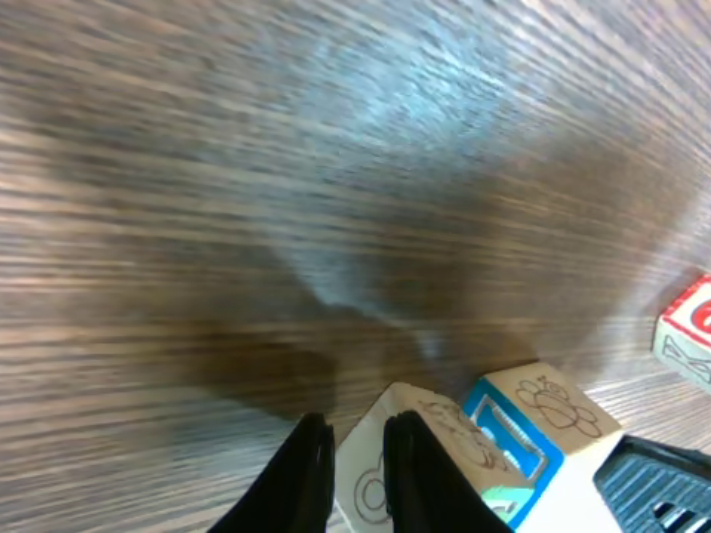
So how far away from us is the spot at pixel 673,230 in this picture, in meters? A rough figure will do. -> 0.15 meters
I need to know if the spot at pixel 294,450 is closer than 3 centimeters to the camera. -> no
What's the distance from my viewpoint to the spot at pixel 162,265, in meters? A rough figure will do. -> 0.06 meters
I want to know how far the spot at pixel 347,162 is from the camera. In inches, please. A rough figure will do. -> 3 inches
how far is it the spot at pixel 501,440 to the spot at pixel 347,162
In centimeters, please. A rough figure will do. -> 9 centimeters
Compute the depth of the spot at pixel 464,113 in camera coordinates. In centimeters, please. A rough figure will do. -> 8 centimeters
